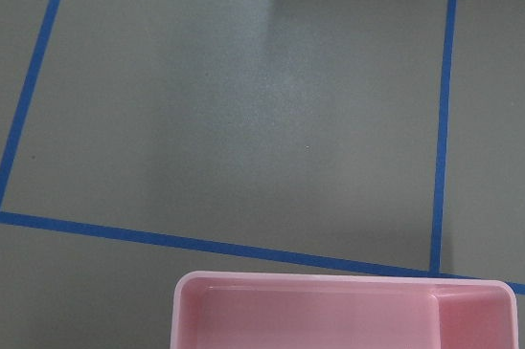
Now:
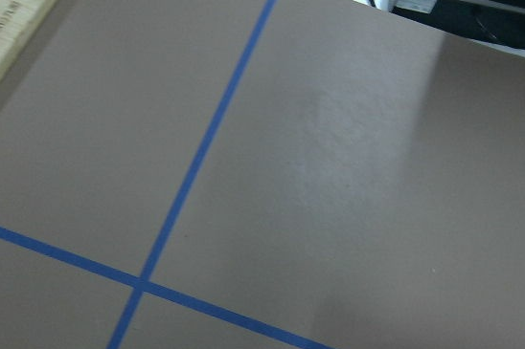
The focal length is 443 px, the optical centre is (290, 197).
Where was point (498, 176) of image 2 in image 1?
[365, 40]
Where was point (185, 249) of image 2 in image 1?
[36, 169]
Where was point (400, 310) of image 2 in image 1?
[278, 191]
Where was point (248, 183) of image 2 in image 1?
[95, 88]
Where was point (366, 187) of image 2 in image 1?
[226, 73]
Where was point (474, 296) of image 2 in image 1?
[351, 165]
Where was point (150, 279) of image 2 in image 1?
[1, 209]
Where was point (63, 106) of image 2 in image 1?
out of view
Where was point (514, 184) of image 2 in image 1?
[382, 46]
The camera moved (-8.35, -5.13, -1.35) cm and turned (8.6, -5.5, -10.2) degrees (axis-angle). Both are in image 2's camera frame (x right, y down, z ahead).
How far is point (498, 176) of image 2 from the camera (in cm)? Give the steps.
Match in image 1: (365, 40)
Lens distortion: small
Without the rotation = (365, 40) rotated by (-8.6, 5.5, 10.2) degrees = (426, 128)
Disparity in x = 426 - 498 = -72 px
Pixels from centre = 426 - 290 = 136 px
Depth = (focal length * move right - pixels from centre * move ahead) / disparity = (443 * (-8.35) - 136 * (-1.35)) / (-72) = (-3699.05 - (-183.6)) / (-72) = -3515.45 / (-72) = 48.8 cm
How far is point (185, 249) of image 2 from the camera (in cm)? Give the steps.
Match in image 1: (36, 169)
Lens distortion: small
Without the rotation = (36, 169) rotated by (-8.6, 5.5, 10.2) degrees = (93, 196)
Disparity in x = 93 - 185 = -92 px
Pixels from centre = 93 - 290 = -197 px
Depth = (focal length * move right - pixels from centre * move ahead) / disparity = (443 * (-8.35) - (-197) * (-1.35)) / (-92) = (-3699.05 - 265.95) / (-92) = -3965 / (-92) = 43.1 cm
